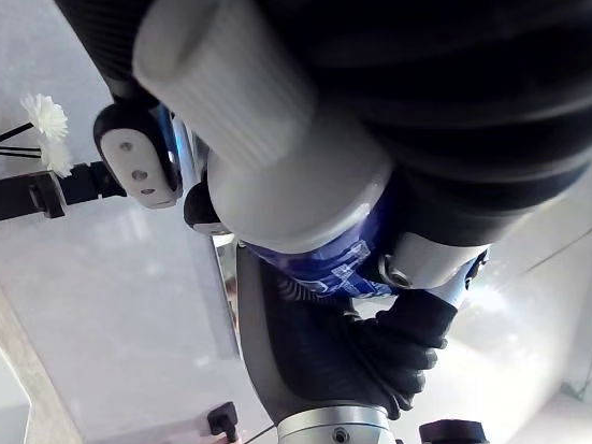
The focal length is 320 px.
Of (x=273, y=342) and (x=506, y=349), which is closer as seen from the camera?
(x=273, y=342)

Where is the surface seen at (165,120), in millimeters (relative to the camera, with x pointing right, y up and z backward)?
(-37, 29, -93)

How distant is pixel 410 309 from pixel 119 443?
56.3cm

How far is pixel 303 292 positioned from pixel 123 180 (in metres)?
0.134

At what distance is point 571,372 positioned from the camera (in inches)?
51.71

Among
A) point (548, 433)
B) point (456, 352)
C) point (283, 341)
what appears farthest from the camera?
point (548, 433)

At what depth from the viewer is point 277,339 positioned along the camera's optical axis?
21.1cm

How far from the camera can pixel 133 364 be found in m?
0.497

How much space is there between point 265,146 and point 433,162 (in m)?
0.034

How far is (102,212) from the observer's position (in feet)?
1.424

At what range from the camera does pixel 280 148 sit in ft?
0.239

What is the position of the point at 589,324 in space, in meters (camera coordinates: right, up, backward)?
(1.119, -0.391, -1.259)

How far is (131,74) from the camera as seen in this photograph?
0.075m

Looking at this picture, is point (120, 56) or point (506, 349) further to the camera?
point (506, 349)

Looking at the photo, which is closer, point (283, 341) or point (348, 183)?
point (348, 183)

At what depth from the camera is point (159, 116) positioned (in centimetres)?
8.9

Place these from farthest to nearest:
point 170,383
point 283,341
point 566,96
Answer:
point 170,383 > point 283,341 > point 566,96

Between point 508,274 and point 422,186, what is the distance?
1096mm

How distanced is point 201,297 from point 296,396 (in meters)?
0.374

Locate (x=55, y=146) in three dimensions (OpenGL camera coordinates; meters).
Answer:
(-0.238, 0.074, -0.317)

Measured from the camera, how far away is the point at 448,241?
0.088 m

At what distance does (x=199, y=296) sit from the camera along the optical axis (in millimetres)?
538

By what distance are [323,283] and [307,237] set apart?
0.120 feet
